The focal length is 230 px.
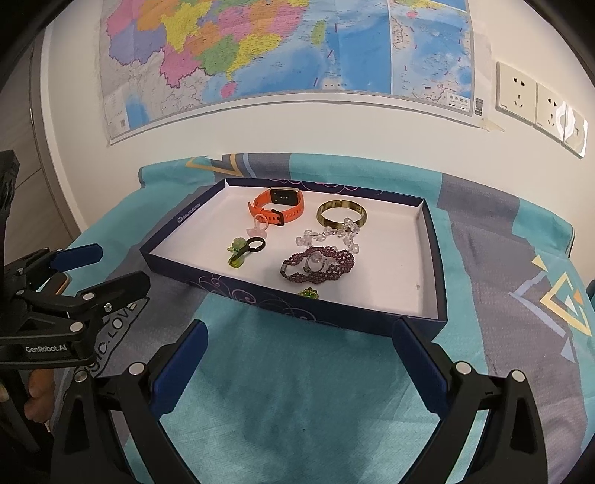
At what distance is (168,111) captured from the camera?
0.369 metres

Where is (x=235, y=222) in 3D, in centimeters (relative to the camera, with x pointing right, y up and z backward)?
(-8.2, 4.6, -28.6)

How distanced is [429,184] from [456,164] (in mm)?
66

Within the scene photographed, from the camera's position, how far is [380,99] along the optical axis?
26.6cm

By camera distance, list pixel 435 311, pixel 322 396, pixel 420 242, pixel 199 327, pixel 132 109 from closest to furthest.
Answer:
1. pixel 199 327
2. pixel 322 396
3. pixel 435 311
4. pixel 420 242
5. pixel 132 109

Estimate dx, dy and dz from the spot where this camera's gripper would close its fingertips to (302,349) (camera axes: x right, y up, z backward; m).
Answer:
(0.002, -0.030, -0.029)

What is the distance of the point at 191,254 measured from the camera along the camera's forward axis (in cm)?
24.5

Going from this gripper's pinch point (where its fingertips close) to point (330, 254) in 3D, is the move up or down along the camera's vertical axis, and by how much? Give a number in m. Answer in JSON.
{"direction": "up", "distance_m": 0.040}

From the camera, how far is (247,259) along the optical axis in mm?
233

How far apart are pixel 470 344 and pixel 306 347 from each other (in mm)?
137

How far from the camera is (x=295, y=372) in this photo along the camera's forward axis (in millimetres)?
144

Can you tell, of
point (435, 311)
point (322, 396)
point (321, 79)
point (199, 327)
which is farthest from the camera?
point (321, 79)

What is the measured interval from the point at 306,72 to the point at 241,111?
0.457ft

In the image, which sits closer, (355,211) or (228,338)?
(228,338)

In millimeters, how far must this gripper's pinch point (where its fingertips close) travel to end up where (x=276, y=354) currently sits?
47

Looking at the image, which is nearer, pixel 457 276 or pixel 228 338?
pixel 228 338

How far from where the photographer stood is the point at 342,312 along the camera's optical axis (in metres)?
0.153

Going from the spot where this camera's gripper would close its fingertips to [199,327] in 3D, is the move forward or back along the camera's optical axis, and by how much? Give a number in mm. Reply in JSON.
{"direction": "back", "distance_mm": 30}

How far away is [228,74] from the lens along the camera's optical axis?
0.295m

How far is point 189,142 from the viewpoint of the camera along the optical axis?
0.410 meters

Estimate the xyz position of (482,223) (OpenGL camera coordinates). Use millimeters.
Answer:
(314, 58, -292)

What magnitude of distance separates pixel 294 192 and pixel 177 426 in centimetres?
28.5

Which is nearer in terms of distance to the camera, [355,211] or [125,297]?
[125,297]

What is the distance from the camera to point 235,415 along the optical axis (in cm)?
12.1

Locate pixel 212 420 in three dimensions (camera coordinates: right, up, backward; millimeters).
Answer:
(-58, -109, -117)

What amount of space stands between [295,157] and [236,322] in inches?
11.40

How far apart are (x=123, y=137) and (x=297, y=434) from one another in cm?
76.2
